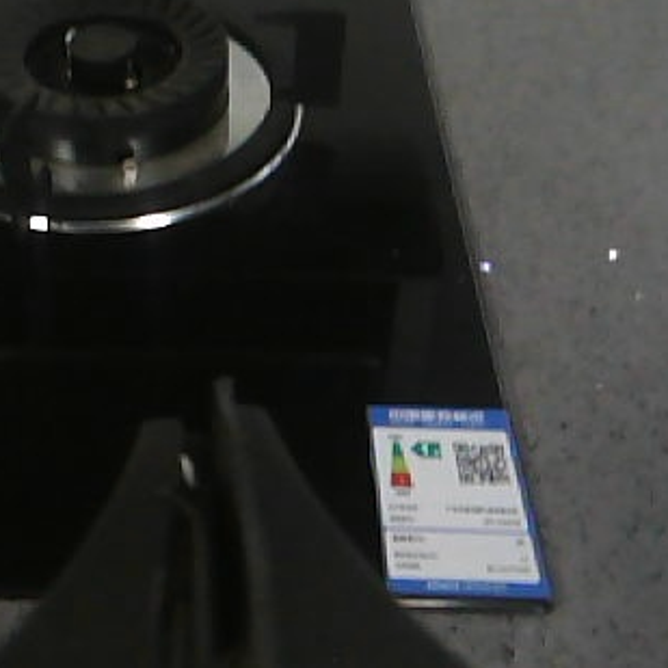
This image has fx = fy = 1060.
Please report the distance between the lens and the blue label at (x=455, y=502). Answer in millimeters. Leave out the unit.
327
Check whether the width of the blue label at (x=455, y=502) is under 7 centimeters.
Yes
